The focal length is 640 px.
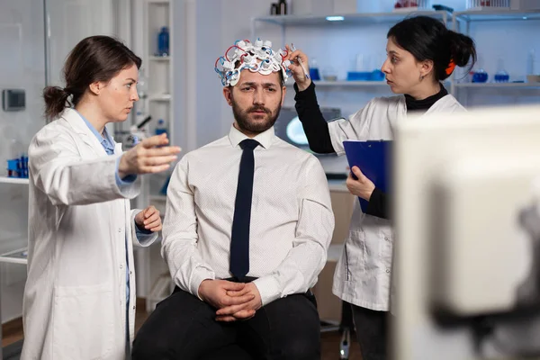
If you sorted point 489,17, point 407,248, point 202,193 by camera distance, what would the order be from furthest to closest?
point 489,17
point 202,193
point 407,248

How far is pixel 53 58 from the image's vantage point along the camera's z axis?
3477 mm

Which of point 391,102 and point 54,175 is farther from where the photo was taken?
point 391,102

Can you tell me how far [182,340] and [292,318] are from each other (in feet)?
1.04

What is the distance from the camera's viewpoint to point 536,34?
12.9 ft

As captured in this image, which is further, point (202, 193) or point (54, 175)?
point (202, 193)

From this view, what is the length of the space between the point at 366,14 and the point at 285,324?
2620mm

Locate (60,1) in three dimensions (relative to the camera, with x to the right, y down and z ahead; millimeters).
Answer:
(-1139, -972, 3500)

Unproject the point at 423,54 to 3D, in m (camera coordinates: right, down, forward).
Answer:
(0.48, -0.39, 2.02)

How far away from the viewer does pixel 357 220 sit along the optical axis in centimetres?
210

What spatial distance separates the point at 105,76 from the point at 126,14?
2252mm

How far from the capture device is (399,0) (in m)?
3.97

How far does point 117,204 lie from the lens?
1.85m

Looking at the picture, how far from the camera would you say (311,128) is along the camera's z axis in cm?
223

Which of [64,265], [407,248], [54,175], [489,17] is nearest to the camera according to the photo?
[407,248]

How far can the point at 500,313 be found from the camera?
1.93 feet

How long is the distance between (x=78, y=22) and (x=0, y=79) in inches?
27.5

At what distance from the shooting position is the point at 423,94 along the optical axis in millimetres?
2061

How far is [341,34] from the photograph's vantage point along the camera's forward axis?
171 inches

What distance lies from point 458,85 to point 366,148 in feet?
6.81

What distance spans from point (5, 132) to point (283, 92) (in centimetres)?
167

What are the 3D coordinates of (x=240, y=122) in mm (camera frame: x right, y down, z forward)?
(-98, -191, 2154)
